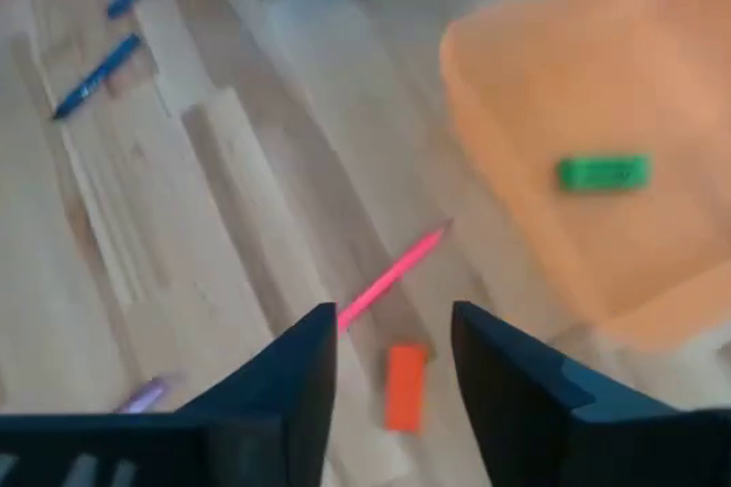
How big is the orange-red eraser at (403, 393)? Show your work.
Physical size ≈ 4.8 cm
Edges: (401, 429), (408, 344)
Size in the image = sqrt((408 - 401)^2 + (429 - 344)^2) = 85 px
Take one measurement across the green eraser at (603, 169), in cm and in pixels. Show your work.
Physical size ≈ 2.0 cm
Edges: (603, 156), (604, 191)
Size in the image = sqrt((604 - 603)^2 + (191 - 156)^2) = 35 px
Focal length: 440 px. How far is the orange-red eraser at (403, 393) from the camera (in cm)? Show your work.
Distance from the camera = focal length * physical size / size in the image = 440 * 4.8 / 85 = 24.8 cm
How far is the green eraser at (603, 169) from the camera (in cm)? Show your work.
Distance from the camera = focal length * physical size / size in the image = 440 * 2.0 / 35 = 25.1 cm
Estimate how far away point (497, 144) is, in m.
0.29
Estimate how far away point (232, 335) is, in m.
0.28
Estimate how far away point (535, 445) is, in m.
0.07
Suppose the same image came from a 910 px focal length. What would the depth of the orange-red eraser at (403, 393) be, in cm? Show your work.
Distance from the camera = focal length * physical size / size in the image = 910 * 4.8 / 85 = 51.4 cm
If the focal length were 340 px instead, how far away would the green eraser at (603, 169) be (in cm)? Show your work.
Distance from the camera = focal length * physical size / size in the image = 340 * 2.0 / 35 = 19.4 cm
